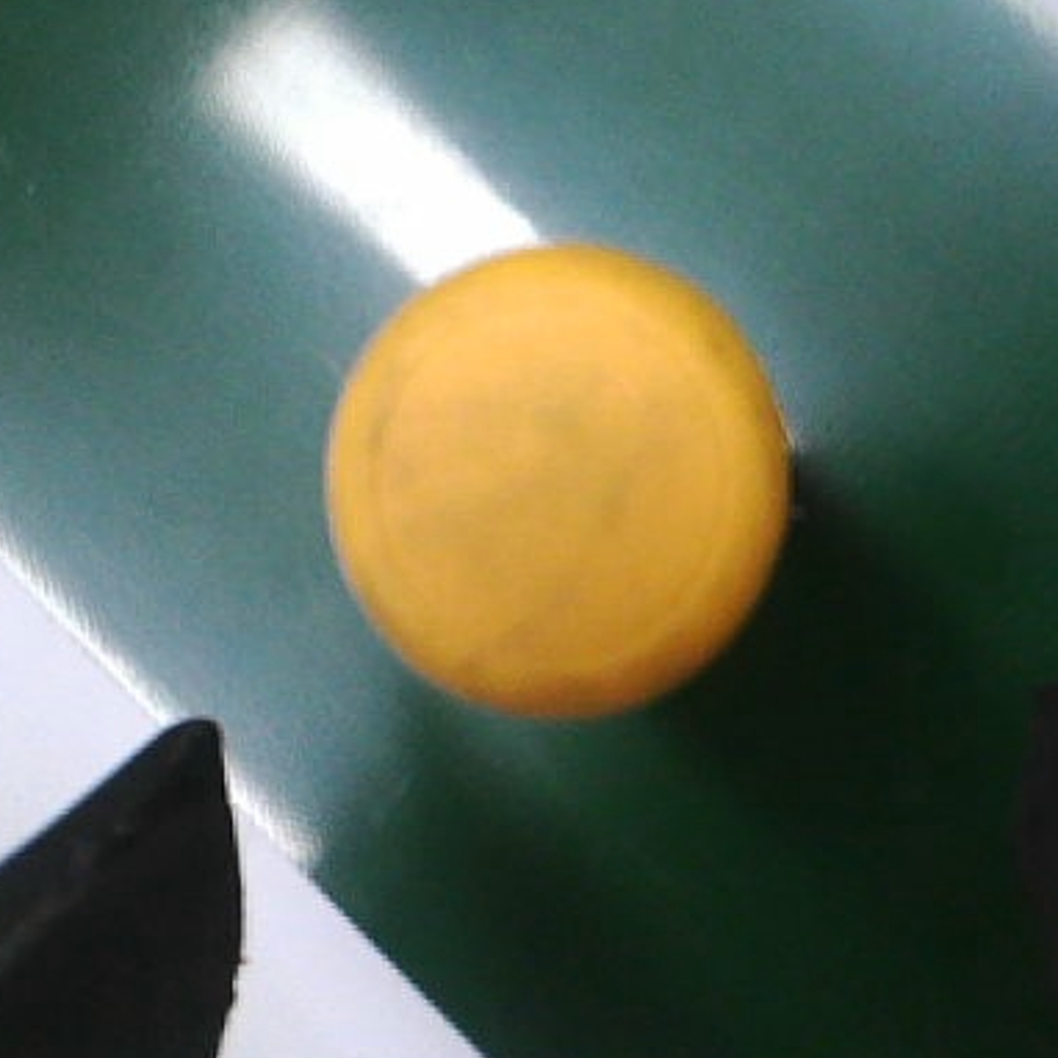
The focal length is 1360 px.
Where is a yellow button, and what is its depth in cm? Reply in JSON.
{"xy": [558, 450], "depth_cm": 11.5}
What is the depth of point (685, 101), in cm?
18.6
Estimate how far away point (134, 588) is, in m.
0.19
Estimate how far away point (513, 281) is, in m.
0.12
